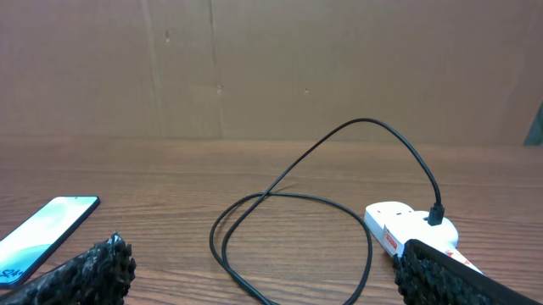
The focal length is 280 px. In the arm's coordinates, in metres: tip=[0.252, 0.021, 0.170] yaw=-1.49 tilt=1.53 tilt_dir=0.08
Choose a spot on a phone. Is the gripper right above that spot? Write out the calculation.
Phone: at (35, 240)
Going straight down, the gripper lands: below the picture
Error right in the picture ≈ -0.301 m
Error up in the picture ≈ 0.187 m
Picture right, in the arm's axes = (cos(yaw), sin(yaw)) = (cos(-1.49), sin(-1.49)) = (0.081, -0.997)
Picture up, in the arm's axes = (-sin(yaw), cos(yaw)) = (0.997, 0.081)
Move = error right × picture right + error up × picture up = -0.301 × (0.081, -0.997) + 0.187 × (0.997, 0.081) = (0.162, 0.315) m
Target = tip + move = (0.252, 0.021) + (0.162, 0.315) = (0.414, 0.336) m
Length of the move = √(0.162² + 0.315²) = 0.354 m
Lined up (within 0.02 m)? 0.354 ≥ 0.02, so no
